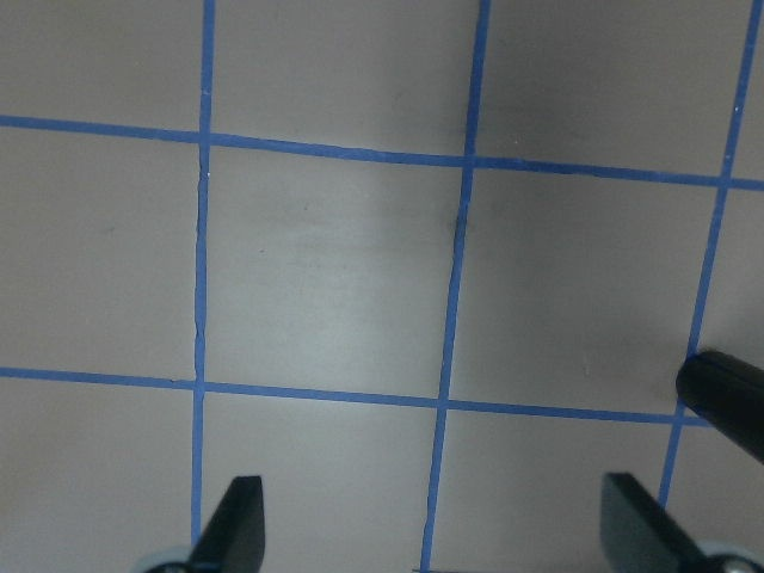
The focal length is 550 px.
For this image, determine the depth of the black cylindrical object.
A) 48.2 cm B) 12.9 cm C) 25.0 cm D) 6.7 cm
A
